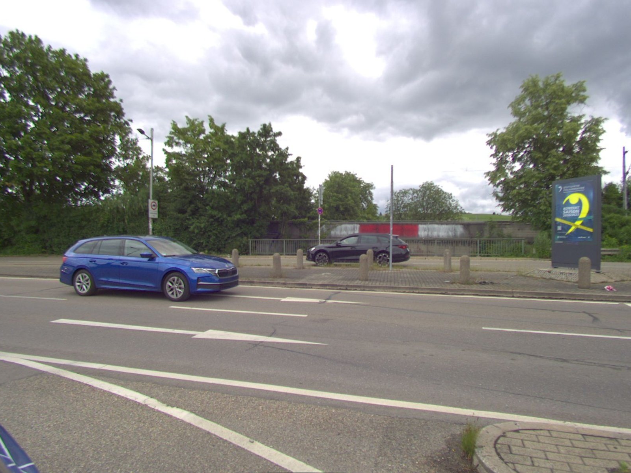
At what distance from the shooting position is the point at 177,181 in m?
26.4

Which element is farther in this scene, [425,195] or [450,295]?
[425,195]

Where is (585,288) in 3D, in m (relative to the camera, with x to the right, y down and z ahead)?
(6.40, 1.19, 9.50)

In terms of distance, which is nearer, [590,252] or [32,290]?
[32,290]

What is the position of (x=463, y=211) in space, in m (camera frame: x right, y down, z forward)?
(20.02, -3.26, 53.60)

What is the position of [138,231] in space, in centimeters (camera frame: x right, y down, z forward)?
(-1227, -34, 2693)

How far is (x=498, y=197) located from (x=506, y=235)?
9.31ft

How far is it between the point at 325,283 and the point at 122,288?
5071 millimetres

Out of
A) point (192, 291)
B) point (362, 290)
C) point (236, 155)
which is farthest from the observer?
point (236, 155)

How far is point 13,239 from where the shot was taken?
1182 inches

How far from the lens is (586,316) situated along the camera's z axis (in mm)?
7027

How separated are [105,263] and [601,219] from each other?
13.2m

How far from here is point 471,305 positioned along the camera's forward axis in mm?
8161

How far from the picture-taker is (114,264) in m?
9.08

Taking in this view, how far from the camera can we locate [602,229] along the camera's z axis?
36.7ft

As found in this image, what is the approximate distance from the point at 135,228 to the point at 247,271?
52.7 feet

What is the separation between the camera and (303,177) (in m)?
30.9

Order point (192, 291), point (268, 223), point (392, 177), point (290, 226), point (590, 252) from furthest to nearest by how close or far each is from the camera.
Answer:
point (290, 226) > point (268, 223) > point (392, 177) > point (590, 252) > point (192, 291)

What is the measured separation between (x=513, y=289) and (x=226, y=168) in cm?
2023

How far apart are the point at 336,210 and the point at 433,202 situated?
14.1 m

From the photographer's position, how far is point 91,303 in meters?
8.41

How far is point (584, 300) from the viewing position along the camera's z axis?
8.60 m

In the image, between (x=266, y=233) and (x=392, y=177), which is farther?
(x=266, y=233)
